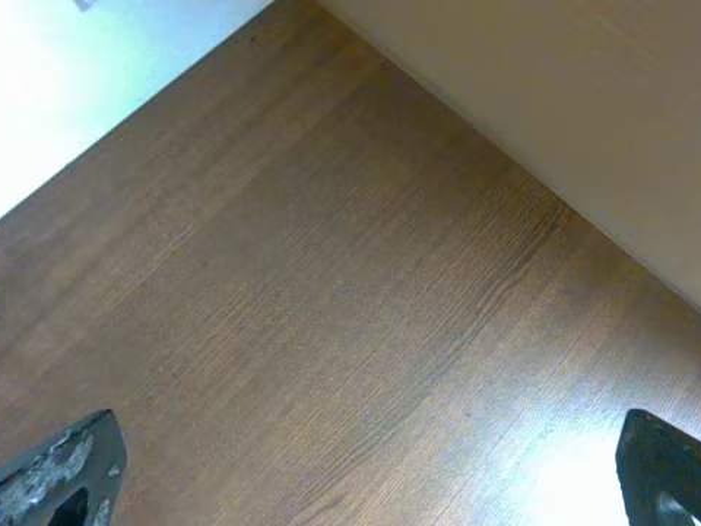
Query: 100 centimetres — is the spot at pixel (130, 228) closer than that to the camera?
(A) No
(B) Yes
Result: B
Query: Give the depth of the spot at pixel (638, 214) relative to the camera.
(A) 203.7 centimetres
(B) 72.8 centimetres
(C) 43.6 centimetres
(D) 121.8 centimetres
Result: C
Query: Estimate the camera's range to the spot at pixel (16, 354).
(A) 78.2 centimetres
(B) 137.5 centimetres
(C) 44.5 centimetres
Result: C
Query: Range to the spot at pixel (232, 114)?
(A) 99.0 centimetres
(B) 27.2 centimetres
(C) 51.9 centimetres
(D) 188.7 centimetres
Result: C
